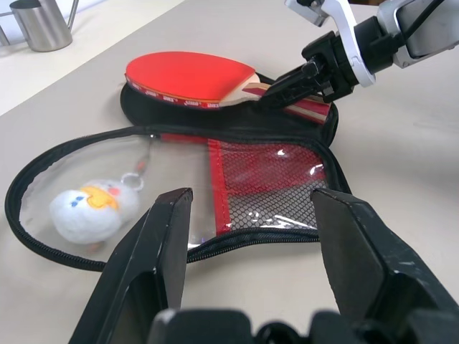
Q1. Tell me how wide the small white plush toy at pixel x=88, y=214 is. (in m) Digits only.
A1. 0.043

